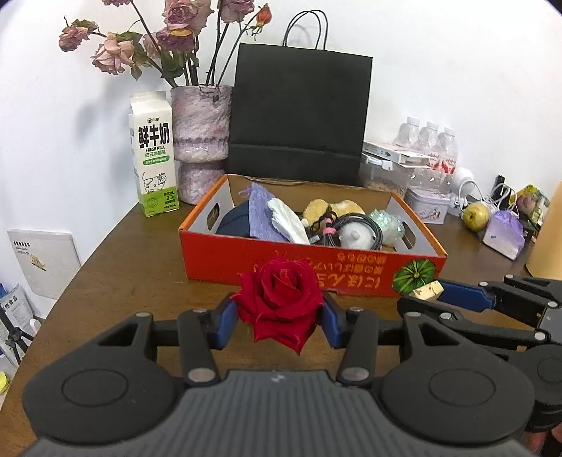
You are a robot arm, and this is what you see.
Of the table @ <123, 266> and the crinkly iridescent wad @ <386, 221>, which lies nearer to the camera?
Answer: the table
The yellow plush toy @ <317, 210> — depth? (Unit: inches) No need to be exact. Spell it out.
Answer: sixteen inches
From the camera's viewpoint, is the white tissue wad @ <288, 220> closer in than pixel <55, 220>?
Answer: yes
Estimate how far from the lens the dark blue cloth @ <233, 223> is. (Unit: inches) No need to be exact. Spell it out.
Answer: fourteen inches
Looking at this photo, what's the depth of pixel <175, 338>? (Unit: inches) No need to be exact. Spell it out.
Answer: four inches
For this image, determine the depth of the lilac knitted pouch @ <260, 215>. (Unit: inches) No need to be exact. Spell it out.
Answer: fifteen inches
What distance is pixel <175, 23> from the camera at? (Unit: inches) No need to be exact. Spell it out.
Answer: eleven inches
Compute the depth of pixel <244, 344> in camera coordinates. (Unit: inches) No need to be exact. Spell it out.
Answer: nine inches
